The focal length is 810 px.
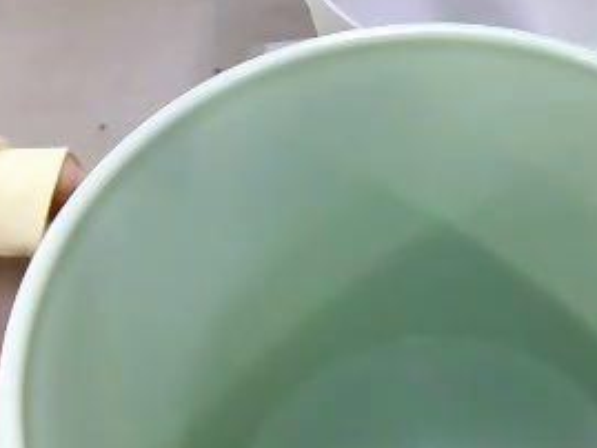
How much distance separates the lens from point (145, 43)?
2.389 meters

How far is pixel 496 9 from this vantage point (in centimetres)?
30.9

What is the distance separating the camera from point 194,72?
2.242 metres

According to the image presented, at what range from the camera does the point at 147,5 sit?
2.520 m

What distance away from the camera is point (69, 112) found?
225.5cm

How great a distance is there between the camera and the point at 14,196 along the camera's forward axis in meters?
0.542

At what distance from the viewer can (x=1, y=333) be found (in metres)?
0.556
